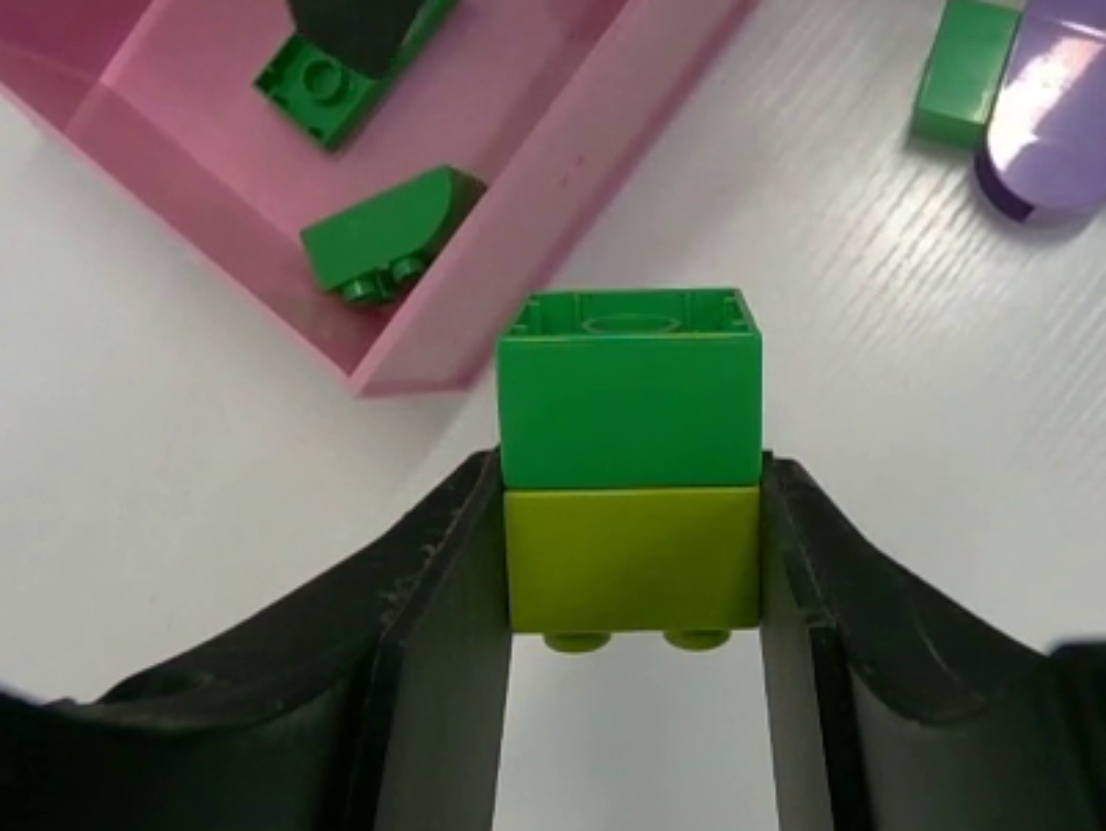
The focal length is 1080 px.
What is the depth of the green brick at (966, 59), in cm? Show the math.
True size: about 3.7 cm
Edges: (942, 143), (984, 3)
Apparent size = sqrt((984 - 942)^2 + (143 - 3)^2) = 146 px
Distance from the camera = focal length * true size / apparent size = 1080 * 3.7 / 146 = 27.4 cm
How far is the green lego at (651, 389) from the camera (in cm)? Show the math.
True size: about 3.1 cm
Edges: (499, 389), (760, 389)
Apparent size = 760 - 499 = 261 px
Distance from the camera = focal length * true size / apparent size = 1080 * 3.1 / 261 = 12.8 cm
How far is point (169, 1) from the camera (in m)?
0.35
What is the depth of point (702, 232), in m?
0.32
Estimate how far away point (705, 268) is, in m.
0.32
